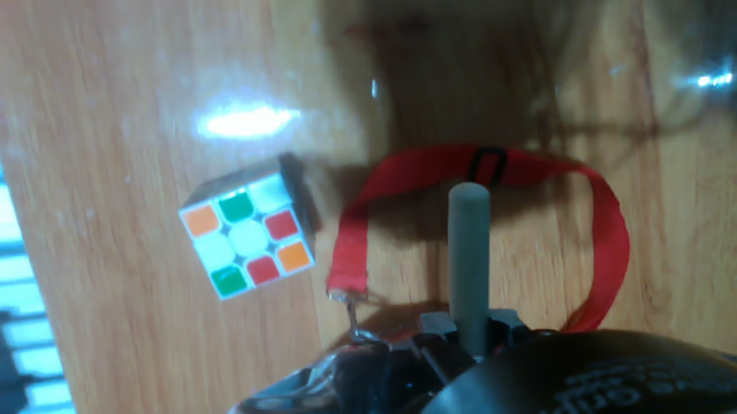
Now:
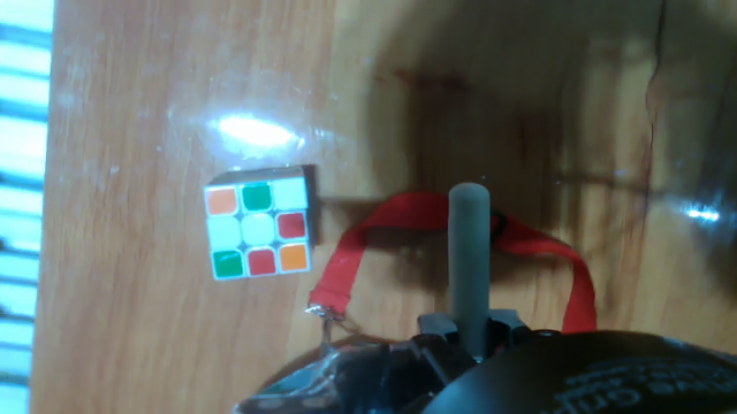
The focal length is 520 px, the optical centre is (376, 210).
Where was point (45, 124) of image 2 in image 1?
[5, 186]
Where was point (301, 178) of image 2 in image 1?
[277, 175]
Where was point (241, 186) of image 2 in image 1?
[216, 200]
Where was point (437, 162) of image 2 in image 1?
[417, 113]
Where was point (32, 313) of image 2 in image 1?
[60, 370]
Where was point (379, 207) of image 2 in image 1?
[370, 176]
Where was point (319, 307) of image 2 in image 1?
[339, 291]
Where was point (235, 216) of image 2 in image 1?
[220, 232]
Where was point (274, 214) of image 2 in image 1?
[260, 219]
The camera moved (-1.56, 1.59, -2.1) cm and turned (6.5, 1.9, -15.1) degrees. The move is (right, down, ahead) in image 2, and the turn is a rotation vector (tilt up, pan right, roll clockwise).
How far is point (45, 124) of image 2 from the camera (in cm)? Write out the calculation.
In image 1: (5, 186)
Lens distortion: small
Corrected for the turn = (5, 186) rotated by (-6.5, -1.9, 15.1) degrees = (-6, 145)
Disparity in x = -6 - 45 = -51 px
Pixels from centre = -6 - 376 = -382 px
Depth = (focal length × move right - pixels from centre × move ahead) / disparity = (520 × (-1.56) - (-382) × (-2.1)) / (-51) = (-811.2 - 802.2) / (-51) = -1613.4 / (-51) = 31.6 cm
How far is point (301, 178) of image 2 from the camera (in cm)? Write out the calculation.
In image 1: (277, 175)
Lens distortion: small
Corrected for the turn = (277, 175) rotated by (-6.5, -1.9, 15.1) degrees = (264, 206)
Disparity in x = 264 - 301 = -37 px
Pixels from centre = 264 - 376 = -112 px
Depth = (focal length × move right - pixels from centre × move ahead) / disparity = (520 × (-1.56) - (-112) × (-2.1)) / (-37) = (-811.2 - 235.2) / (-37) = -1046.4 / (-37) = 28.3 cm
